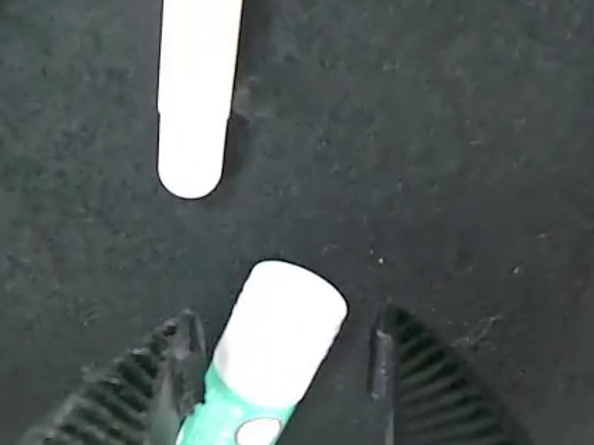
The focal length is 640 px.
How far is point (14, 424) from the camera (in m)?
0.146
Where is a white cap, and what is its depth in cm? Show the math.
Location: (192, 137)
Edge pixels: (190, 198), (193, 113)
Apparent size = sqrt((193 - 190)**2 + (198 - 113)**2) = 85 px
Actual size ~ 1.5 cm
Distance = focal length * actual size / apparent size = 640 * 1.5 / 85 = 11.3 cm
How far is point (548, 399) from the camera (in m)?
0.146
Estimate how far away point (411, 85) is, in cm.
11.5
